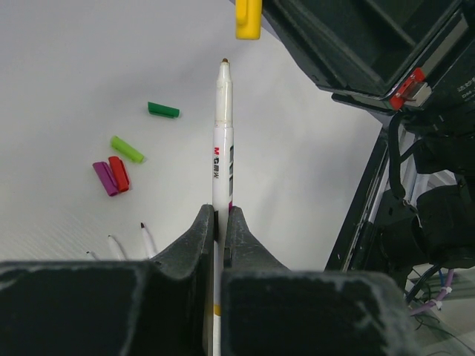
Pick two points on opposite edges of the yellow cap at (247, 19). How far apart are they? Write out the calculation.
Physical size ≈ 1.0 cm
Edge pixels: (236, 19), (260, 19)
Apparent size = 260 - 236 = 24 px
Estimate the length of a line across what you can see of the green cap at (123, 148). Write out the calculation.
Physical size ≈ 4.4 cm
Edge pixels: (111, 140), (143, 161)
Apparent size = √((143 - 111)² + (161 - 140)²) = 38 px
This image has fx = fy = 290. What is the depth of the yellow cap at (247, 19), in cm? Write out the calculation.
Depth = focal length · physical size / apparent size = 290 · 1.0 / 24 = 12.1 cm
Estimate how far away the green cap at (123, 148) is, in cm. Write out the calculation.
Depth = focal length · physical size / apparent size = 290 · 4.4 / 38 = 33.6 cm
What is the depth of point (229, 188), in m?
0.140
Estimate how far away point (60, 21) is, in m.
0.392
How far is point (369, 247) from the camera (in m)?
0.409
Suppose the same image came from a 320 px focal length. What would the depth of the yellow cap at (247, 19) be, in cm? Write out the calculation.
Depth = focal length · physical size / apparent size = 320 · 1.0 / 24 = 13.3 cm
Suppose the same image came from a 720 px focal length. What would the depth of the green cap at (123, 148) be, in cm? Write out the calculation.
Depth = focal length · physical size / apparent size = 720 · 4.4 / 38 = 83.4 cm
